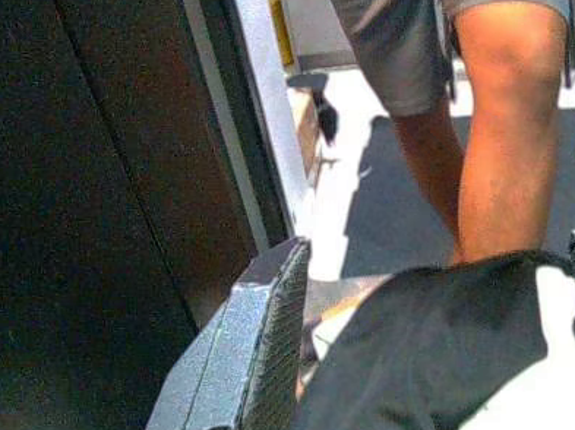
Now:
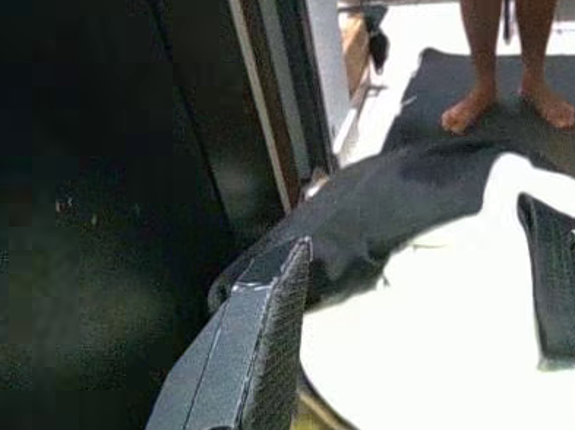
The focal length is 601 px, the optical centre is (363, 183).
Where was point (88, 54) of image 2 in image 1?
[76, 269]
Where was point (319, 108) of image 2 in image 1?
[280, 200]
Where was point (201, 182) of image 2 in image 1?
hidden
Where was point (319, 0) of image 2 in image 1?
[271, 84]
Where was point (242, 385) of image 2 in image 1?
on the gripper
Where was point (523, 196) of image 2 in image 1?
out of view
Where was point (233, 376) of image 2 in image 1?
on the gripper
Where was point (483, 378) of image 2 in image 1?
out of view
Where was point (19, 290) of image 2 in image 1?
out of view
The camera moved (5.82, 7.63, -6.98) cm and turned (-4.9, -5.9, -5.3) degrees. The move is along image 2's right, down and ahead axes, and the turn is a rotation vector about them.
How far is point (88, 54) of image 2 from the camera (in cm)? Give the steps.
Match in image 1: (76, 269)
Lens distortion: small
Corrected for the turn = (76, 269) rotated by (4.9, 5.9, 5.3) degrees = (146, 192)
Parallax in y = 192 − 54 = 138 px
Pixels from centre = 192 − 183 = 9 px
Depth = (focal length × move down − pixels from centre × move ahead) ÷ parallax = (601 × 7.63 − 9 × (-6.98)) ÷ 138 = (4585.63 − (-62.82)) ÷ 138 = 4648.45 ÷ 138 = 33.7 cm
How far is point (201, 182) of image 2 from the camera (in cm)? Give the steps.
Match in image 1: hidden, so can't triangulate
Depth ≈ 46.1 cm
